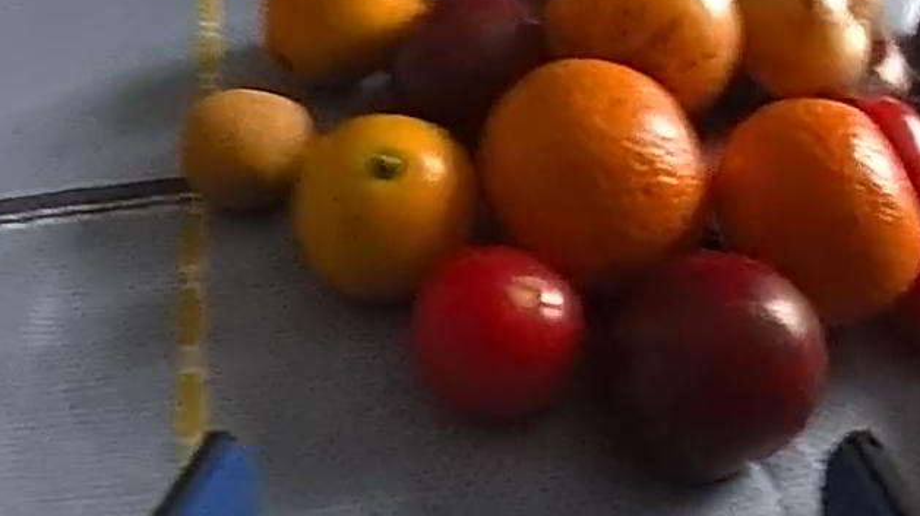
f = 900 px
Is there more horizontal room between the dark red fruit at column 715, row 351 and the right edge of the photo than between it and the left edge? Answer: no
Which half of the frame is the worse place to drop a tool that must not touch the tan fruit at column 244, row 141, right or left? Answer: left
If the dark red fruit at column 715, row 351 were knocked directly away from the tan fruit at column 244, row 141, would it slide toward the right or left edge of the picture? Answer: right
